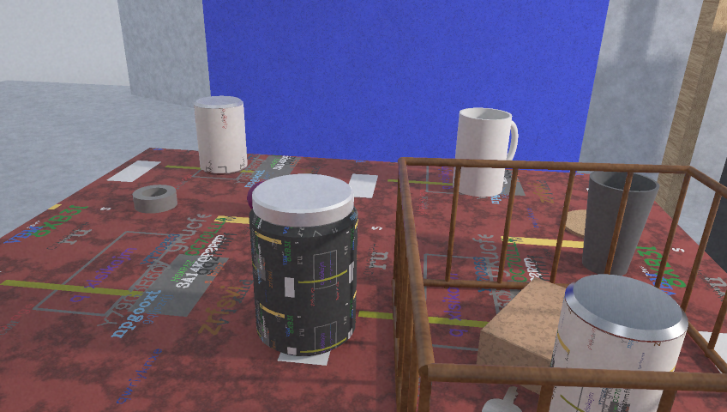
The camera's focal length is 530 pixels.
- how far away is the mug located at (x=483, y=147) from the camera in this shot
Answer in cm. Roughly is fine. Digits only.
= 75
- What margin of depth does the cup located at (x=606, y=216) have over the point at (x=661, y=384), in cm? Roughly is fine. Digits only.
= 32
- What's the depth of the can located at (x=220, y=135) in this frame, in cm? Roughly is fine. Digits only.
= 81
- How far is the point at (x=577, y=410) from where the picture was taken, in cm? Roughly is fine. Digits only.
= 32
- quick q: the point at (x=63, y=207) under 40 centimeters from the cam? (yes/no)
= no
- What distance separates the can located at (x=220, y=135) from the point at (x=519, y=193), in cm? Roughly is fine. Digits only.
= 46
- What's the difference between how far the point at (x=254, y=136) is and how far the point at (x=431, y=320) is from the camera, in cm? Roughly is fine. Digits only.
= 78
